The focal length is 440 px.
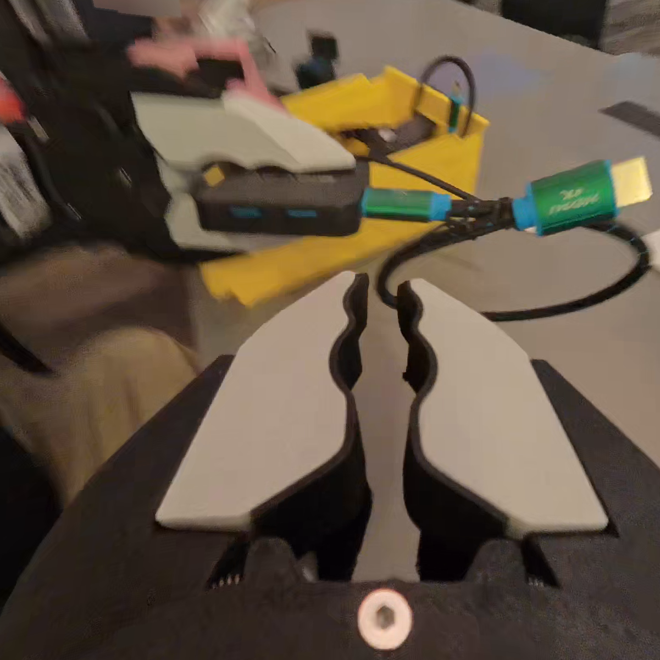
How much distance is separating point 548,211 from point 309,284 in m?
0.33

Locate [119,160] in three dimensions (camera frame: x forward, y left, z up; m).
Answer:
(0.208, 0.091, 0.076)

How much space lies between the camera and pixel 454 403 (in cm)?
8.1

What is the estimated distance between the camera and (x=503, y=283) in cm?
39.2

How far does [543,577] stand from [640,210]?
484 mm

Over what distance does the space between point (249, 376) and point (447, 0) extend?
1357 mm

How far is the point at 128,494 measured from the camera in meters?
0.07

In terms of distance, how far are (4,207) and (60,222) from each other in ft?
0.12

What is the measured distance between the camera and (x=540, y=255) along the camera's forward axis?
40.4cm

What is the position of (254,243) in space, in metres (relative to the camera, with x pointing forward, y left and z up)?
(0.213, 0.033, 0.041)

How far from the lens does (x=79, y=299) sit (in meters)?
1.75

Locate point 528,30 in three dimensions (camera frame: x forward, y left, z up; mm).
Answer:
(839, -413, 615)

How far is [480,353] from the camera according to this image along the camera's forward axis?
0.301ft

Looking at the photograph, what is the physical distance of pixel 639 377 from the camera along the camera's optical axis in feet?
0.99

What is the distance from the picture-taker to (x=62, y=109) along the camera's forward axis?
0.665ft

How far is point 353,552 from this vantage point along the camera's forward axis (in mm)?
277
